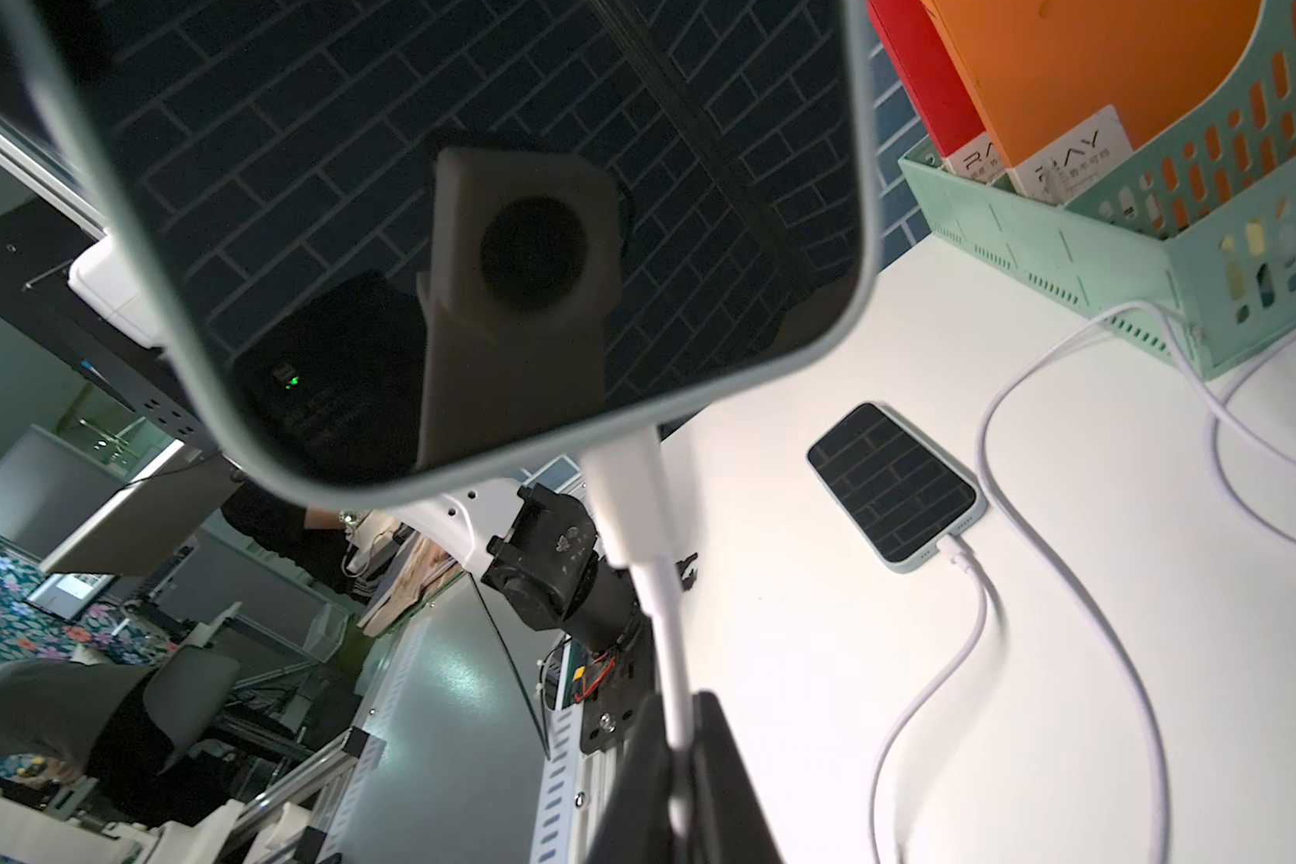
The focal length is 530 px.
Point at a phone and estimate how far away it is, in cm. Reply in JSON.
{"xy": [913, 498], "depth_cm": 34.9}
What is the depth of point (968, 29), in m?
0.338
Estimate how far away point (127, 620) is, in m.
1.953
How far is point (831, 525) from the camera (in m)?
0.393
